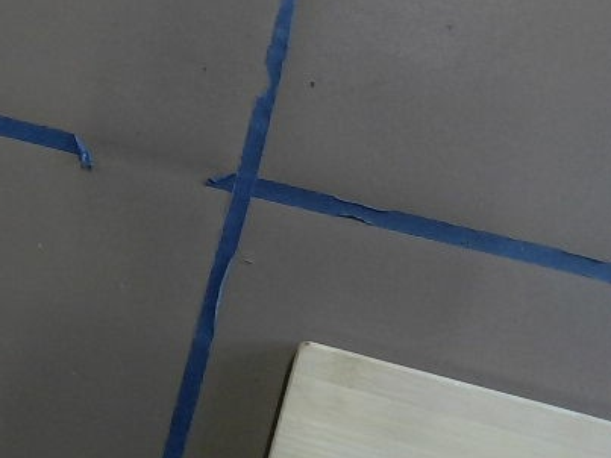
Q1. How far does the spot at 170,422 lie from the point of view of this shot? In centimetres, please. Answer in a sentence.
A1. The spot at 170,422 appears at a camera distance of 34.2 centimetres.

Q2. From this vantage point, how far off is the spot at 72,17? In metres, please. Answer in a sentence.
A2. Relative to the camera, the spot at 72,17 sits at a depth of 0.359 metres.

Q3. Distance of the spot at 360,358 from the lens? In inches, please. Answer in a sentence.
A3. The spot at 360,358 is at a depth of 13.3 inches.

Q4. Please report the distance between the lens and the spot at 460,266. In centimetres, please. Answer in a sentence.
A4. The range from the camera to the spot at 460,266 is 35.6 centimetres.

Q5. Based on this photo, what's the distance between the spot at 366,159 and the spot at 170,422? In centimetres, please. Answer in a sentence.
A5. The Euclidean distance from the spot at 366,159 to the spot at 170,422 measures 16.4 centimetres.

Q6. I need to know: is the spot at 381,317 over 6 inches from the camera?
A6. yes

